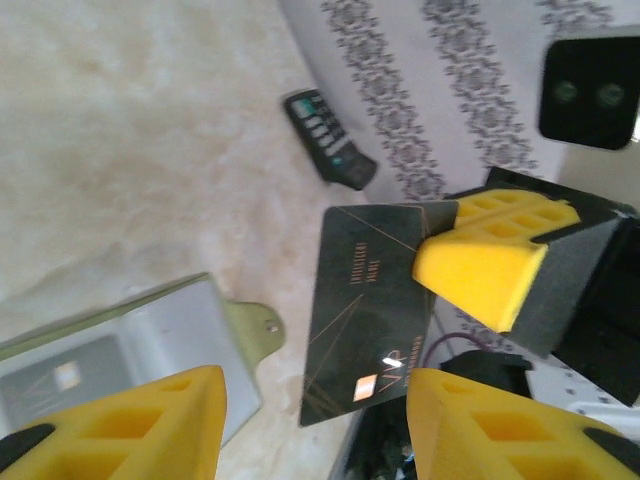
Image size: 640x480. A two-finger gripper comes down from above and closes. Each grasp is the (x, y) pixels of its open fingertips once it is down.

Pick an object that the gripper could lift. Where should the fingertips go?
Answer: [[231, 282], [280, 372]]

